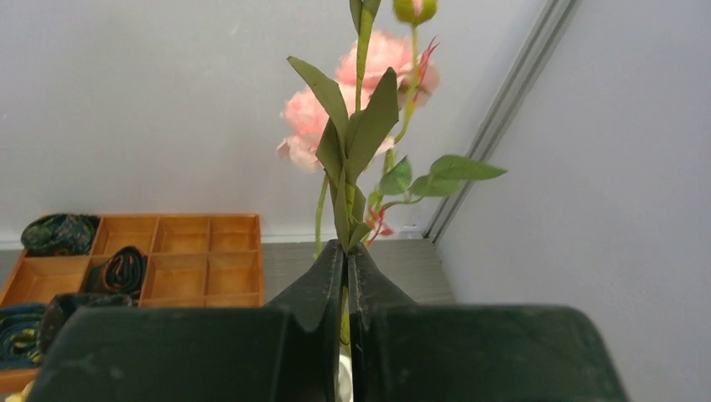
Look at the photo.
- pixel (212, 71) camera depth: 47.6 cm.
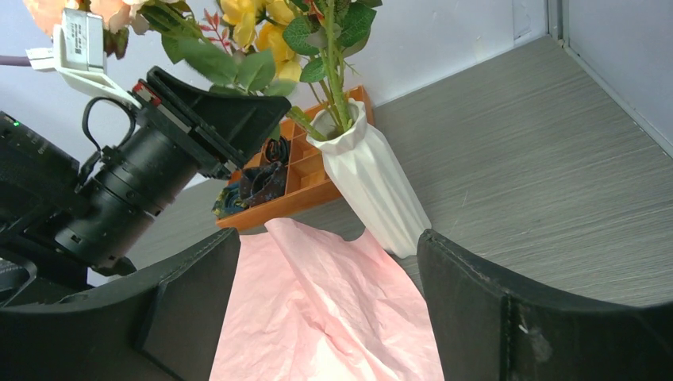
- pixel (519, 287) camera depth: 8.2 cm.
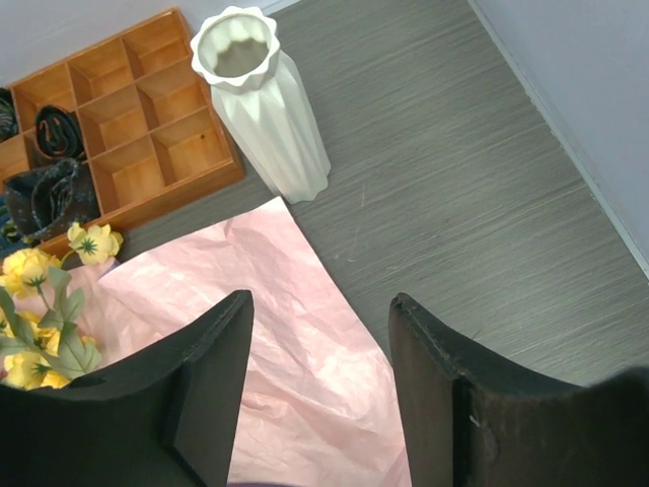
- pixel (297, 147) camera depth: 42.2 cm.
